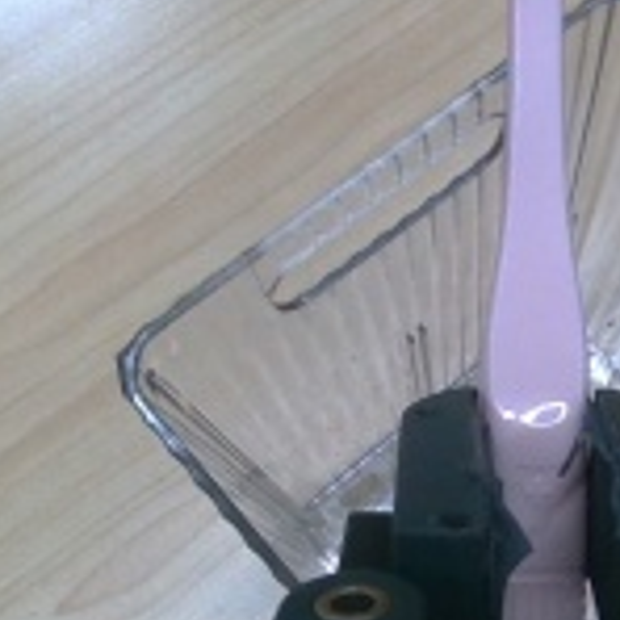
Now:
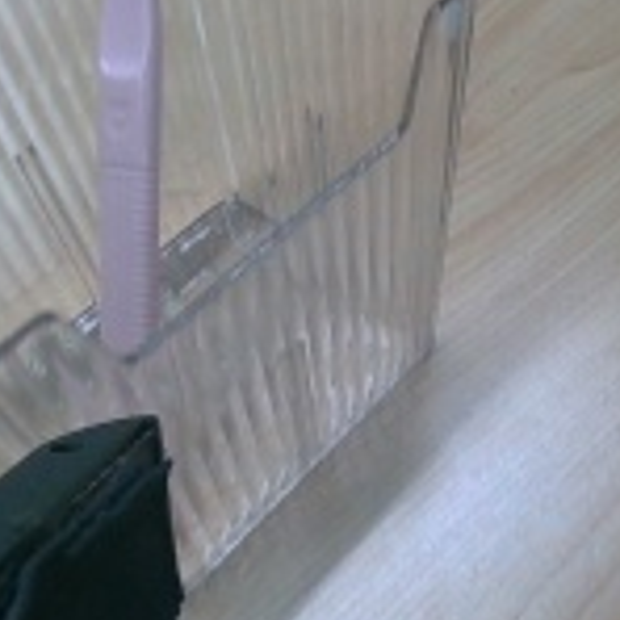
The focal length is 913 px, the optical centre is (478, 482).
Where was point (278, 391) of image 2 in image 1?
out of view
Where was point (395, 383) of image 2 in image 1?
out of view
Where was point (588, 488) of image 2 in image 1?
out of view
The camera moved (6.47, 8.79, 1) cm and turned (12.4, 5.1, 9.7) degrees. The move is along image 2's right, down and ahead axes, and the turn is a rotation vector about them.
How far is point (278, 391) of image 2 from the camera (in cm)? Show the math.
In image 1: out of view, so can't triangulate
Estimated depth ~ 18.2 cm
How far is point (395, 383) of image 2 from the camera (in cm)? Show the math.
In image 1: out of view, so can't triangulate
Estimated depth ~ 23.5 cm
